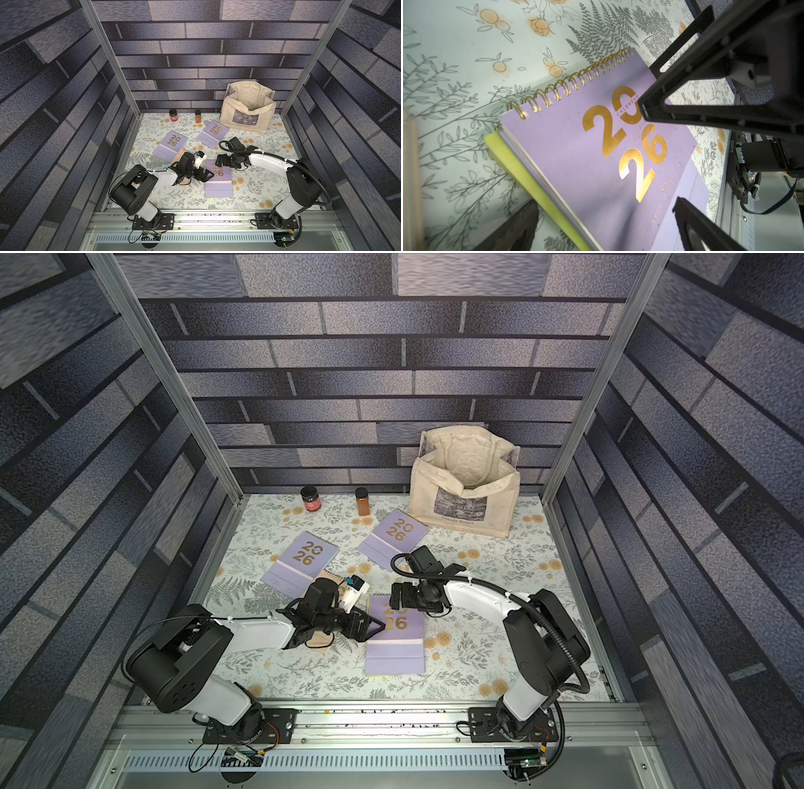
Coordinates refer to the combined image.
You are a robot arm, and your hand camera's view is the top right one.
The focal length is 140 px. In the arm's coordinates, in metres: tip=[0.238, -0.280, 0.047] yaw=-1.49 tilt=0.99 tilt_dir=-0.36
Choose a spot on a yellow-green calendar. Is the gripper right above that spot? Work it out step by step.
Yellow-green calendar: pixel (524, 174)
Spot straight below the gripper: (602, 203)
Offset right in the picture ≈ -0.051 m
Offset up in the picture ≈ 0.017 m
Picture right, in the arm's axes = (cos(yaw), sin(yaw)) = (cos(-1.49), sin(-1.49)) = (0.081, -0.997)
Picture up, in the arm's axes = (-sin(yaw), cos(yaw)) = (0.997, 0.081)
Move = offset right * picture right + offset up * picture up = -0.051 * (0.081, -0.997) + 0.017 * (0.997, 0.081) = (0.013, 0.052) m
New position = tip + move = (0.238, -0.280) + (0.013, 0.052) = (0.251, -0.228) m
Distance to move = sqrt(0.013^2 + 0.052^2) = 0.054 m
Lined up (within 0.02 m)? 0.054 >= 0.02, so no
